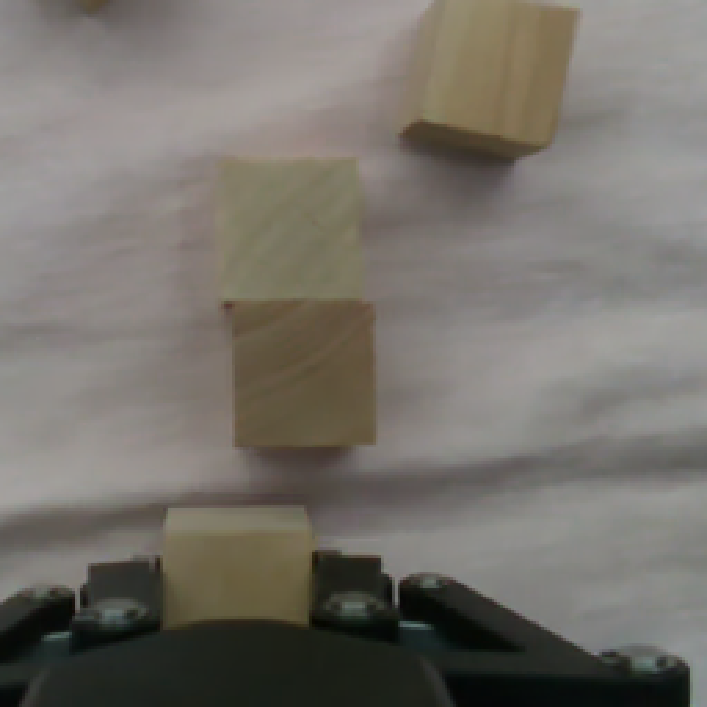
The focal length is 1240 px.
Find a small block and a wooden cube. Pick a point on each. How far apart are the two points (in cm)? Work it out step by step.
Small block: pixel (288, 200), depth ≈ 26.1 cm
Wooden cube: pixel (299, 341), depth ≈ 26.0 cm
Offset across the image ≈ 3.0 cm
Depth offset = 26.1 − 26.0 = 0.1 cm
Straight-line distance = √(offset across the image² + depth offset²) = √(3.0² + 0.1²) = 3.0 cm
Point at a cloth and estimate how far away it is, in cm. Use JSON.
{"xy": [639, 285], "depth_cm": 28.9}
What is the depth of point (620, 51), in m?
0.293
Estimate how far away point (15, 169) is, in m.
0.289
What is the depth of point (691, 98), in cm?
29.2
